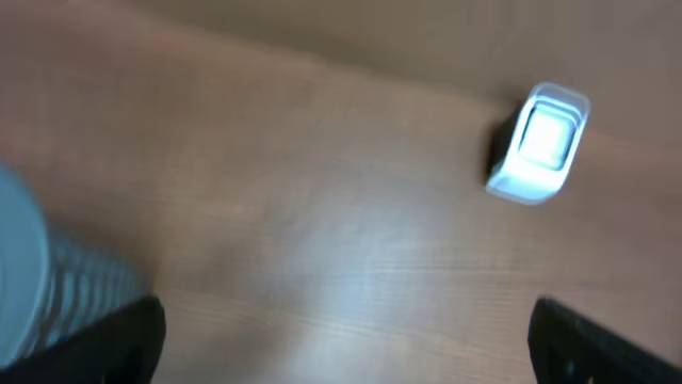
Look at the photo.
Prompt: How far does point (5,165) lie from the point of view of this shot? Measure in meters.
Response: ~0.423 meters

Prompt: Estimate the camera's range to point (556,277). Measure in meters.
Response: ~0.492 meters

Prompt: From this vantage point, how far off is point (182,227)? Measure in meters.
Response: ~0.435 meters

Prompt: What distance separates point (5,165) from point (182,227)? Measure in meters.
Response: ~0.228 meters

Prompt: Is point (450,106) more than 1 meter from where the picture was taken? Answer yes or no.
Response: no

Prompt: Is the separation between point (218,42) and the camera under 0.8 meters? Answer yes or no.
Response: yes

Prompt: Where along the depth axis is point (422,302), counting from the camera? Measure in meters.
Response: ~0.456 meters

